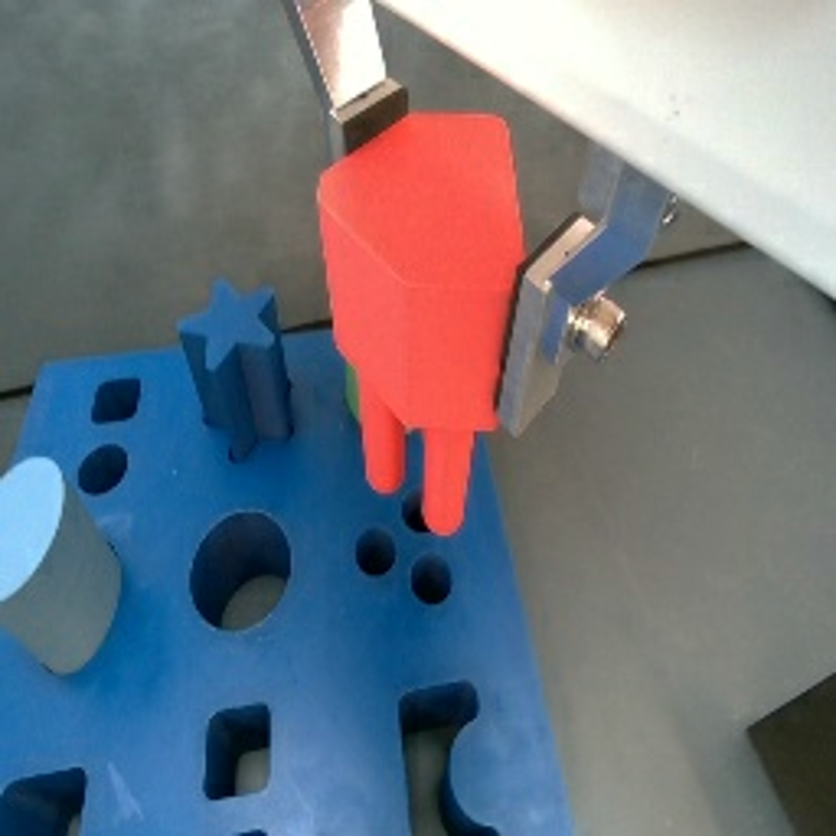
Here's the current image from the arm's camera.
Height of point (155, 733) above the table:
49 millimetres
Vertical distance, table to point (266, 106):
90 millimetres
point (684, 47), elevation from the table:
229 millimetres
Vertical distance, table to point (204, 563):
41 millimetres
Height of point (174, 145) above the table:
80 millimetres
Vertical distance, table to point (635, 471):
0 millimetres
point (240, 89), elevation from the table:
97 millimetres
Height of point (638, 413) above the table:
0 millimetres
